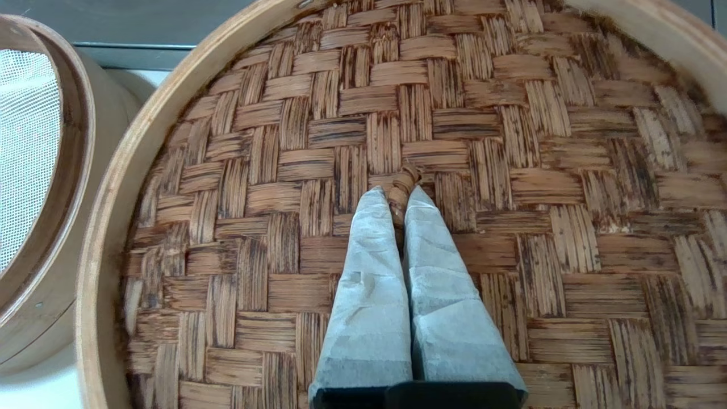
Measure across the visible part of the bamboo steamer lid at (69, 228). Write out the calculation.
Actual size ≈ 23.9 cm
Edges: (69, 44), (69, 342)
Apparent size = 342 − 44 = 298 px
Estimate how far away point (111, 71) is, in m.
0.374
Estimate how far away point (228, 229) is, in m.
0.185
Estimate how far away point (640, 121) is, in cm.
16.9
